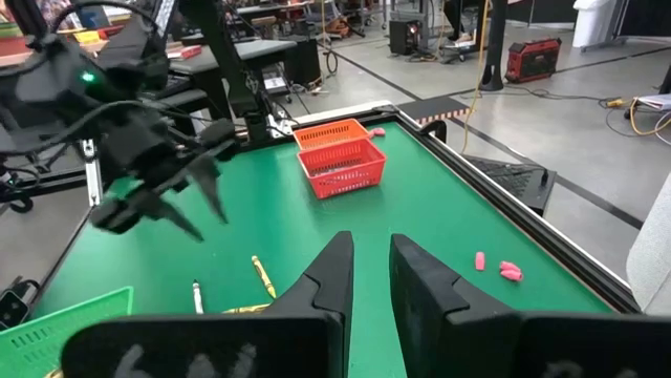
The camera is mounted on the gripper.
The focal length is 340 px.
the on-screen vertical direction for getting the yellow crayon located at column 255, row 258 to the green tray located at column 31, row 341 is down
If the green tray located at column 31, row 341 were picked up and set down at the yellow crayon, it would have traveled across the image to the right.
Answer: to be horizontally centred in the photo, the red machine located at column 532, row 57 moves left.
Toward the green tray located at column 31, row 341, the red machine located at column 532, row 57 must move in the image in this vertical direction: down.
Judged by distance to the camera, the green tray located at column 31, row 341 versus the red machine located at column 532, row 57 is closer.
depth from camera, the yellow crayon vs the red machine located at column 532, row 57: closer
